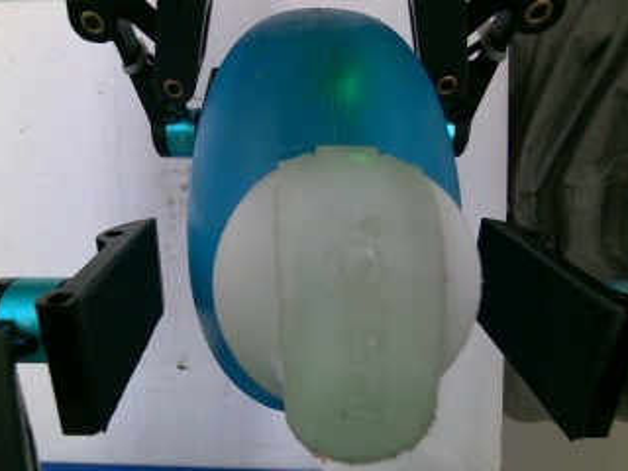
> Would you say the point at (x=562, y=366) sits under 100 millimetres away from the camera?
yes
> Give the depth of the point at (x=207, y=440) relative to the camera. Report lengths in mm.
approximately 343 millimetres
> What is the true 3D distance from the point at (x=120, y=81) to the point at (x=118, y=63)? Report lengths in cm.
approximately 1.4 centimetres
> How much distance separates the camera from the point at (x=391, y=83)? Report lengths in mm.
approximately 81 millimetres
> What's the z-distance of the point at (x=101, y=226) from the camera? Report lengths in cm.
approximately 32.7 centimetres
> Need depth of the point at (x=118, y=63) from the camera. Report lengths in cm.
approximately 31.7 centimetres
